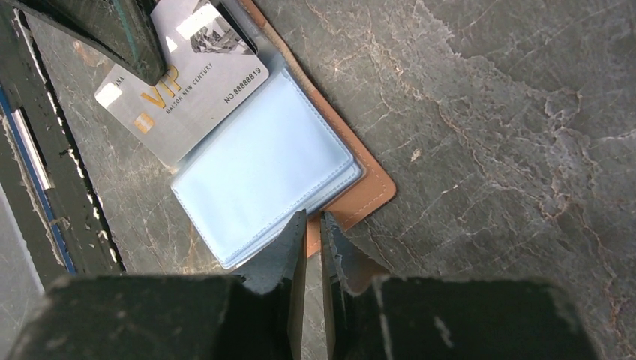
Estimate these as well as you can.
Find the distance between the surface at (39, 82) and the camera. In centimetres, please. Approx. 24.4 cm
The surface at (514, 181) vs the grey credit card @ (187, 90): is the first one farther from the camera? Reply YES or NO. NO
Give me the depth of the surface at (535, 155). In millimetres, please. Approx. 118 mm
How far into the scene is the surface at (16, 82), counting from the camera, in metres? Approx. 0.258 m
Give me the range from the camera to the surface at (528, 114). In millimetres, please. Approx. 117 mm
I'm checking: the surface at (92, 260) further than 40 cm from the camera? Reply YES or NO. NO
